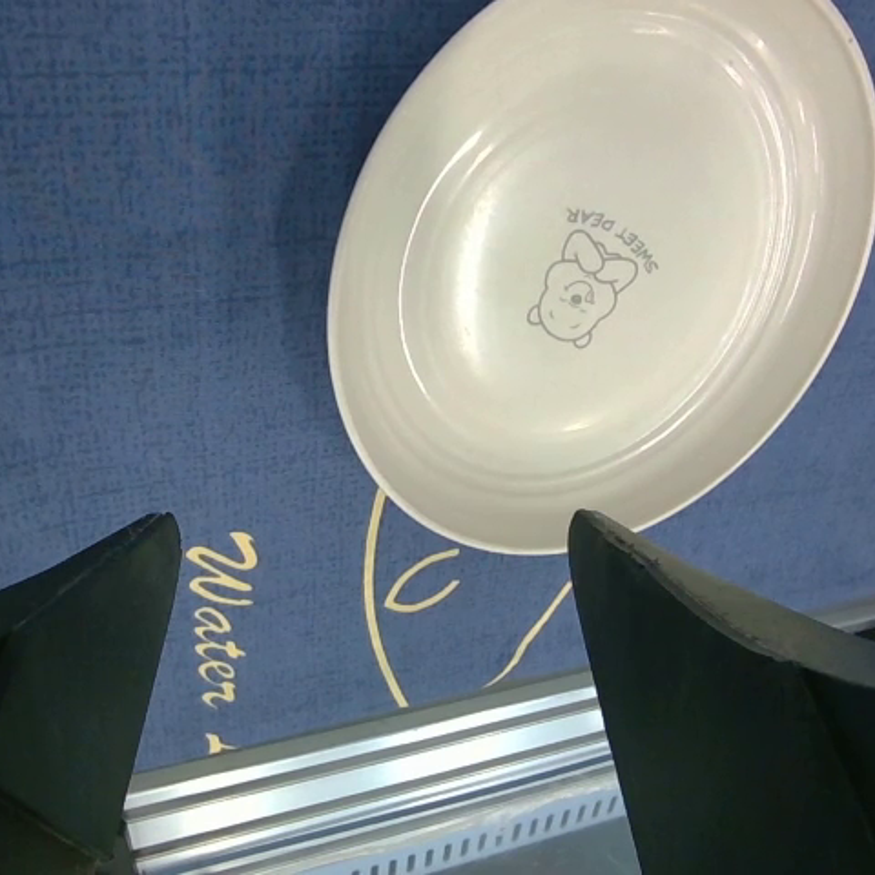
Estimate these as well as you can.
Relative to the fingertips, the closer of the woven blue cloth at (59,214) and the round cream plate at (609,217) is the woven blue cloth.
